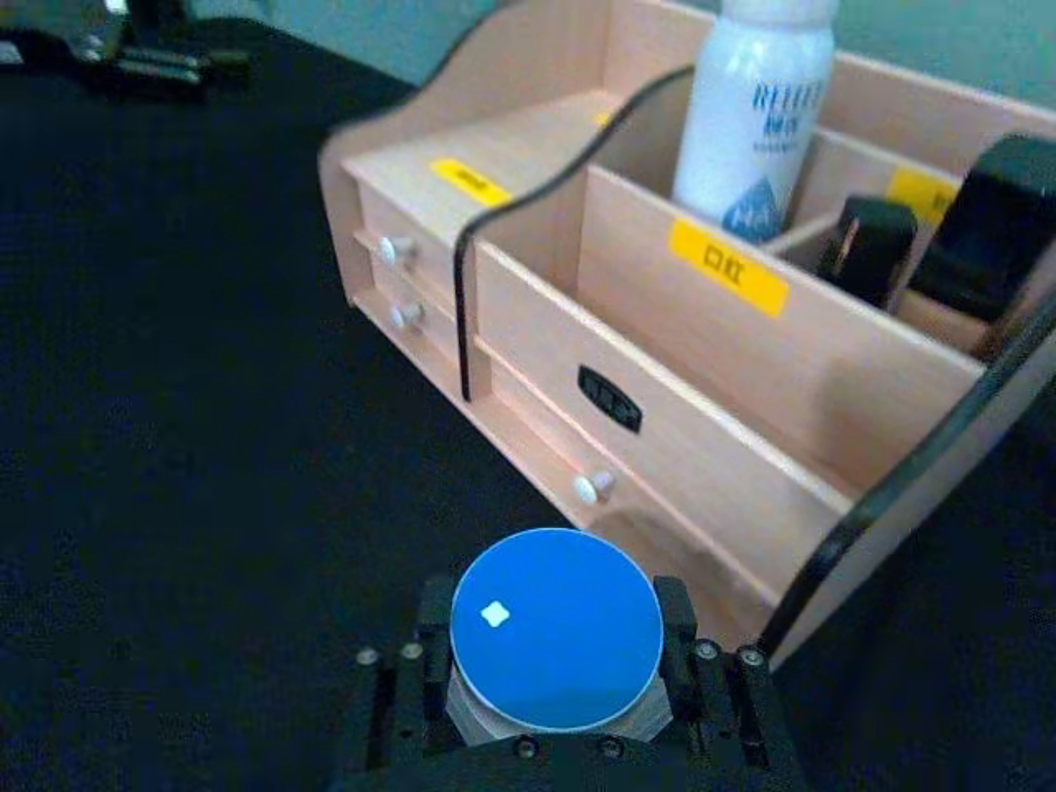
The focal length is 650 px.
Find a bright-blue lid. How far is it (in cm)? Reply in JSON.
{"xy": [556, 624], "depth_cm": 14.3}
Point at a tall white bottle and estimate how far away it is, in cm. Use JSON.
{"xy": [758, 116], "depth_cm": 21.0}
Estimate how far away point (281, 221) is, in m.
0.43
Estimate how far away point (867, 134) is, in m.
0.28
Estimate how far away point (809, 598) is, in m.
0.16
